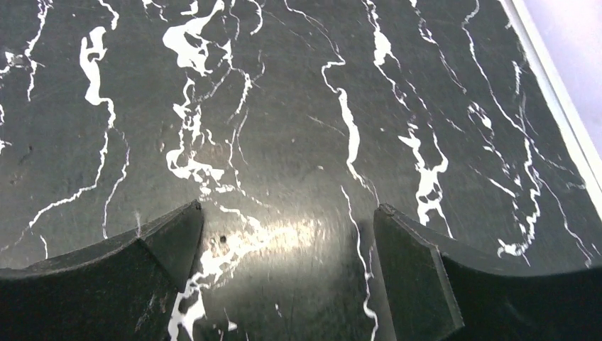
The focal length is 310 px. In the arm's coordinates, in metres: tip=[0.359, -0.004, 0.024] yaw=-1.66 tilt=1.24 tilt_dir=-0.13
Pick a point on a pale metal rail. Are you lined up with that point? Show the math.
Pale metal rail: pixel (554, 78)
Going straight down, the gripper lands at: (283, 216)
Offset right in the picture ≈ 0.200 m
Offset up in the picture ≈ 0.109 m
Picture right, in the arm's axes = (cos(yaw), sin(yaw)) = (cos(-1.66), sin(-1.66)) = (-0.089, -0.996)
Picture up, in the arm's axes = (-sin(yaw), cos(yaw)) = (0.996, -0.089)
Move = offset right · picture right + offset up · picture up = 0.200 · (-0.089, -0.996) + 0.109 · (0.996, -0.089) = (0.091, -0.209) m
Target = tip + move = (0.359, -0.004) + (0.091, -0.209) = (0.450, -0.213) m
Length of the move = √(0.091² + (-0.209)²) = 0.228 m
Lined up (within 0.02 m)? 0.228 ≥ 0.02, so no
